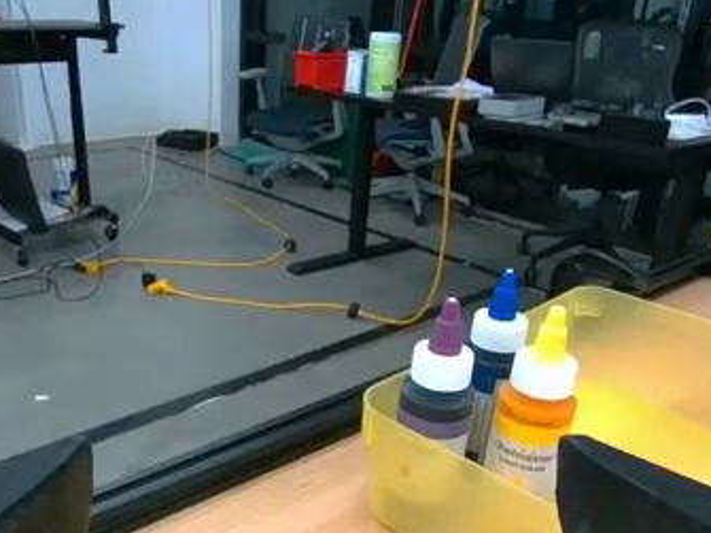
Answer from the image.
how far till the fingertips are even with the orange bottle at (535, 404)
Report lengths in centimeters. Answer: about 18 cm
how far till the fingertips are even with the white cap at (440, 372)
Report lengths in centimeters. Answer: about 19 cm
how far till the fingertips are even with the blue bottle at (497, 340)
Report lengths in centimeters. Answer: about 23 cm
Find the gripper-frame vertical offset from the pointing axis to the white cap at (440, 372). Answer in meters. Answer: down 0.06 m
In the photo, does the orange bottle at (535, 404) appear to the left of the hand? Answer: no
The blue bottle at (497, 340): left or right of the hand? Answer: right
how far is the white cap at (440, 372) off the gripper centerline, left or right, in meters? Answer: right 0.07 m
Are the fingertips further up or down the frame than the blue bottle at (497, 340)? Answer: down
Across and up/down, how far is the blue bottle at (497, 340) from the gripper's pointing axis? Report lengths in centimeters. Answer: right 11 cm, then down 6 cm
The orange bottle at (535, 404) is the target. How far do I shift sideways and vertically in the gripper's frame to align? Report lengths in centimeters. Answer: right 11 cm, then down 7 cm
